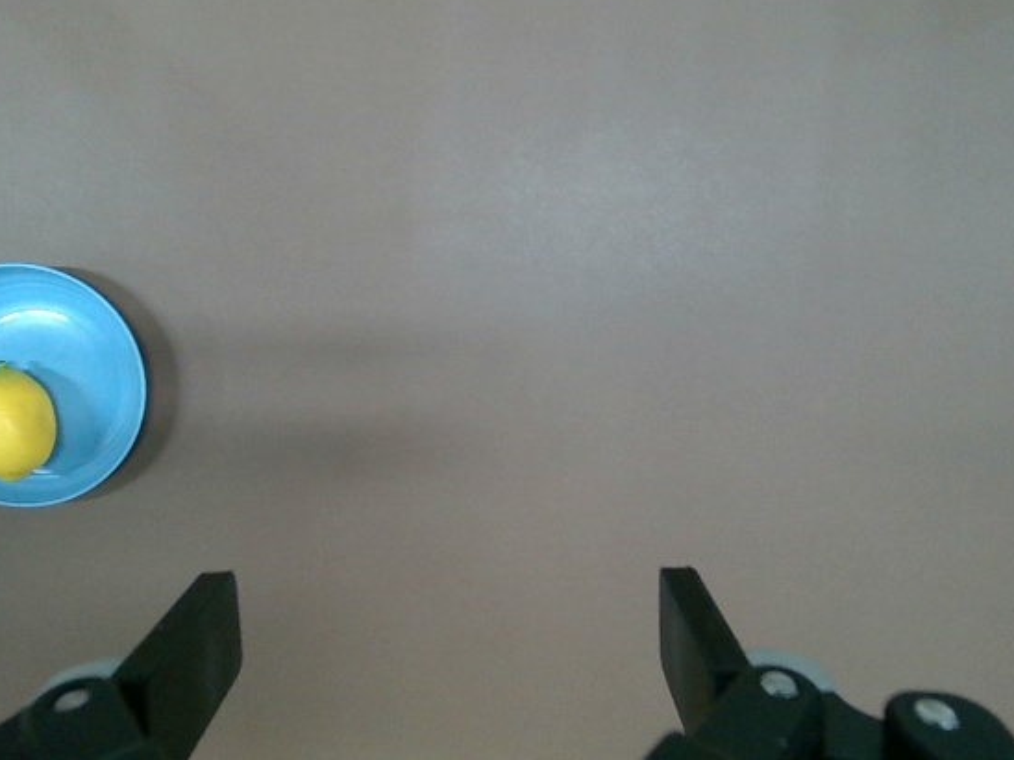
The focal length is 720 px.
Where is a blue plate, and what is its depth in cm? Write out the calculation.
Position in the image: (86, 339)
Edges: (25, 265), (25, 507)
Apparent size = 507 - 265 = 242 px
True size ~ 19.7 cm
Depth = focal length * true size / apparent size = 720 * 19.7 / 242 = 58.6 cm
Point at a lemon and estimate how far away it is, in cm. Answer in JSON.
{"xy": [6, 426], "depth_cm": 52.8}
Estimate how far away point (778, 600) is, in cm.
61.9
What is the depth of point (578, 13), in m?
0.575
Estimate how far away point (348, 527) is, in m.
0.607
